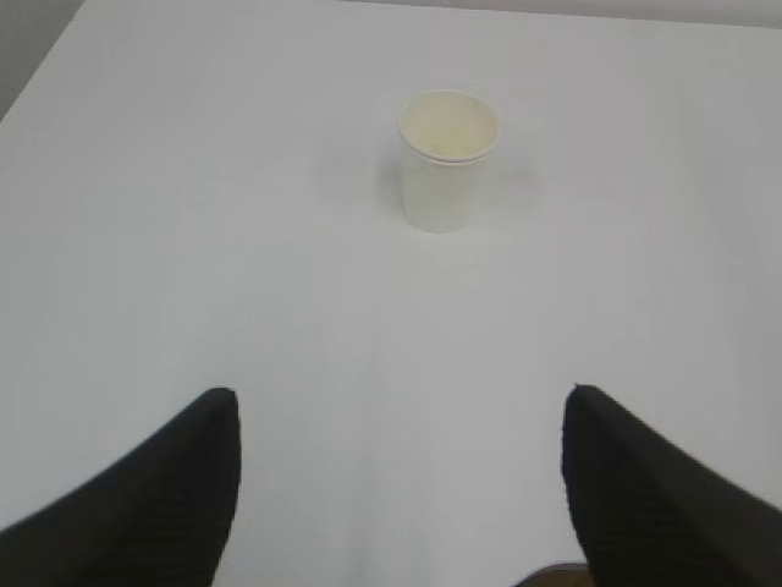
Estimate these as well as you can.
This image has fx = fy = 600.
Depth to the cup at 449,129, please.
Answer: Roughly 45.4 centimetres from the viewpoint.
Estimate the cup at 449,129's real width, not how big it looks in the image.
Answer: Looks like 5.9 centimetres.
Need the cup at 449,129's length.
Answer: Roughly 10.4 centimetres.
